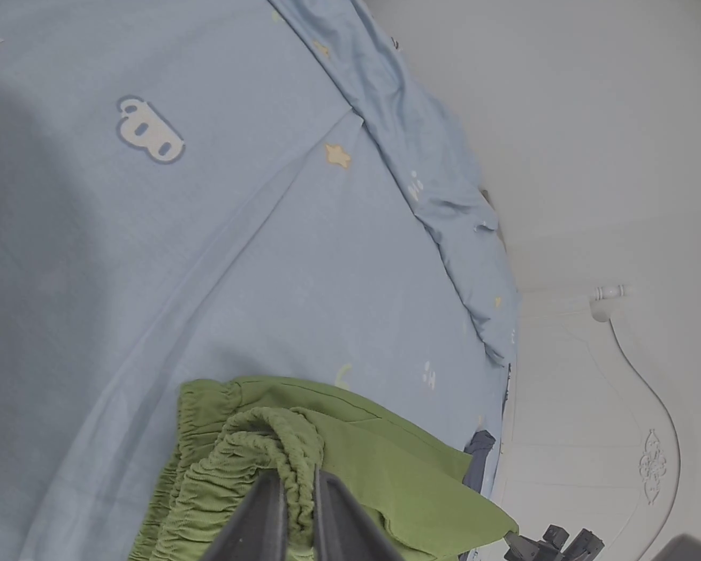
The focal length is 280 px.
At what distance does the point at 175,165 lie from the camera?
0.473 feet

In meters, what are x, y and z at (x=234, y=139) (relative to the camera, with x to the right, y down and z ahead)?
(-0.081, -0.107, 0.185)

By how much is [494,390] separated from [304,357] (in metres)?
0.78

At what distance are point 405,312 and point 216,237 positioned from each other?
249 millimetres

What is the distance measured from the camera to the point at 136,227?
11.8 cm

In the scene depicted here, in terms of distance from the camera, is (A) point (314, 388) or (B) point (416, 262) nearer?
(A) point (314, 388)

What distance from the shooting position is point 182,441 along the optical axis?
4.02 inches

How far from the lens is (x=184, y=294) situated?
133mm

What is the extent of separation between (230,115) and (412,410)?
0.36 metres

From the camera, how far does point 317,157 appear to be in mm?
263

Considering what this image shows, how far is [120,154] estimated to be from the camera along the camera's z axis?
0.12 m

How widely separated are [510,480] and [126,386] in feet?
3.60

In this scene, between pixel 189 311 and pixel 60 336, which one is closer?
pixel 60 336

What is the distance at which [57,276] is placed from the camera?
82mm

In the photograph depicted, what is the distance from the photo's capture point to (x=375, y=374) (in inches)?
10.53

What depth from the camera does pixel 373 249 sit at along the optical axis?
0.31 metres

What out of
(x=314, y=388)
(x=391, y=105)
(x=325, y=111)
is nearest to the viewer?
(x=314, y=388)

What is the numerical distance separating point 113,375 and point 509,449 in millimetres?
1125

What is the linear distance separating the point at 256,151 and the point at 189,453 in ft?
0.68

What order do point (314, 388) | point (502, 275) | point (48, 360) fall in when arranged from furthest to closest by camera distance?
point (502, 275), point (314, 388), point (48, 360)

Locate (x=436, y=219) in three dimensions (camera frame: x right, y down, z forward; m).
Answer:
(0.143, -0.101, 0.461)

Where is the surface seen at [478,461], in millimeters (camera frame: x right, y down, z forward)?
(308, 391, 530)

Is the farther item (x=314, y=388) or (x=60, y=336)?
(x=314, y=388)
